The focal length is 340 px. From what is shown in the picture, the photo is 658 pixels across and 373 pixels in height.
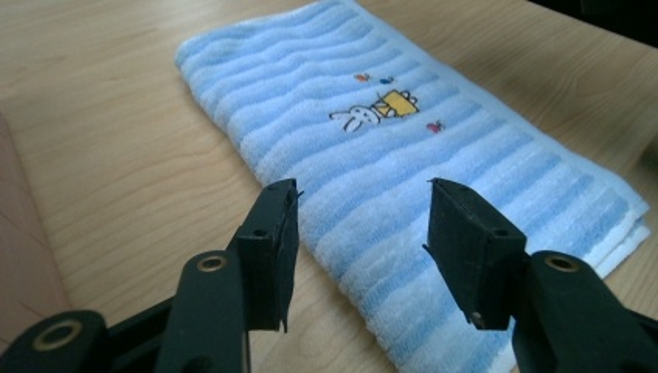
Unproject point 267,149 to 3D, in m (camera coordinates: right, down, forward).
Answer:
(-0.031, -0.019, 0.172)

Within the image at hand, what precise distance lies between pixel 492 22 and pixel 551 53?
0.202ft

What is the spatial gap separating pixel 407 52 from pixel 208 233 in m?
0.183

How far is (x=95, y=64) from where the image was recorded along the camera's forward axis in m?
0.249

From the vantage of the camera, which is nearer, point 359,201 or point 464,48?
point 359,201

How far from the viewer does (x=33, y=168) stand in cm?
18.6

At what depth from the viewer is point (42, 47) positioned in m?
0.261

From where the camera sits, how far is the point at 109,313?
0.456 ft

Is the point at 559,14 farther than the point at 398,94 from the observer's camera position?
Yes

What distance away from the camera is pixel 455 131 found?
0.194 meters

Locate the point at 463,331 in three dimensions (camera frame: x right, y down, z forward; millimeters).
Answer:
(50, 54, 124)

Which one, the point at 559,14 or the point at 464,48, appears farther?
the point at 559,14

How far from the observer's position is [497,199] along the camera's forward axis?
0.166 meters

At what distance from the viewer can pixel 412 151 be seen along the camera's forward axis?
0.585 feet

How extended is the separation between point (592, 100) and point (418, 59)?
128mm

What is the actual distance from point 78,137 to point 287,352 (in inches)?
7.06

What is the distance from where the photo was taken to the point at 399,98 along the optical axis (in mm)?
211

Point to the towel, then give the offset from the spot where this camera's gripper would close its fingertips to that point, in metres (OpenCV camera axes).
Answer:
[404, 163], offset (0.028, -0.019, 0.058)
